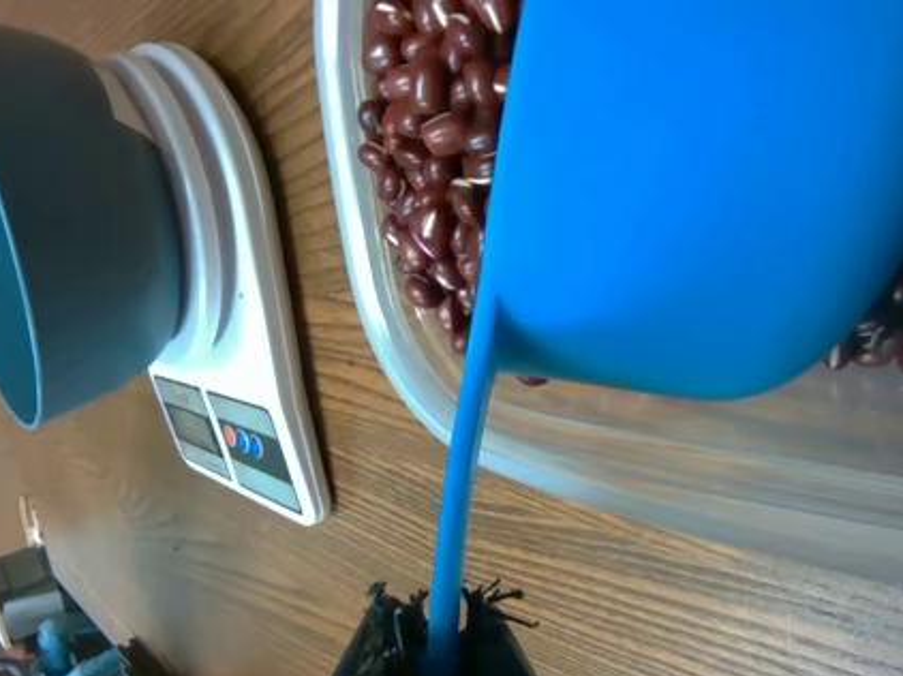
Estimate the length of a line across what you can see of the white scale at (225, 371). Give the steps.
Real span: about 21.4 cm
Edges: (164, 44), (252, 500)
Apparent span = sqrt((252 - 164)^2 + (500 - 44)^2) = 464 px
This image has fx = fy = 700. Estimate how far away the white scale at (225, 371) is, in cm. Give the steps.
Distance = focal length * real span / apparent span = 700 * 21.4 / 464 = 32.3 cm
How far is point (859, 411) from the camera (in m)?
0.147
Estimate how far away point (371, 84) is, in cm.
13.0
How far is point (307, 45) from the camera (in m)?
0.254
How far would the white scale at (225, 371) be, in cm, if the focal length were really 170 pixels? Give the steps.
Distance = focal length * real span / apparent span = 170 * 21.4 / 464 = 7.8 cm
